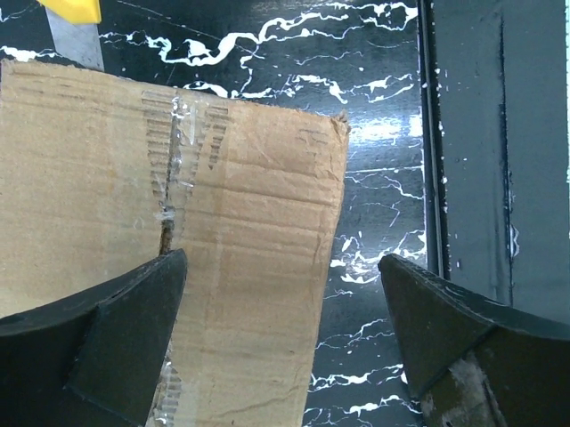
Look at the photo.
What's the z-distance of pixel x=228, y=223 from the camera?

about 14.9 centimetres

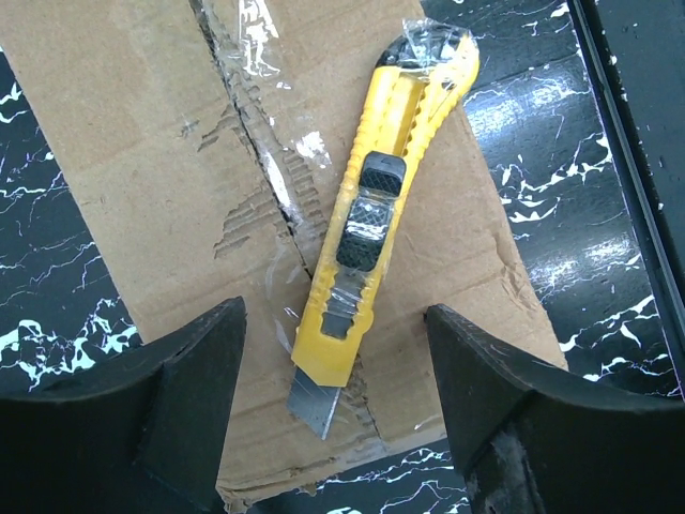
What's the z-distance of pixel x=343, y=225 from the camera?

about 14.3 centimetres

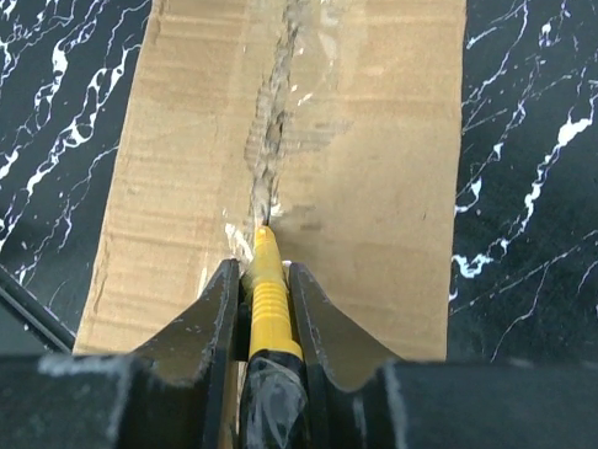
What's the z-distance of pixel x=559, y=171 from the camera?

about 36.0 centimetres

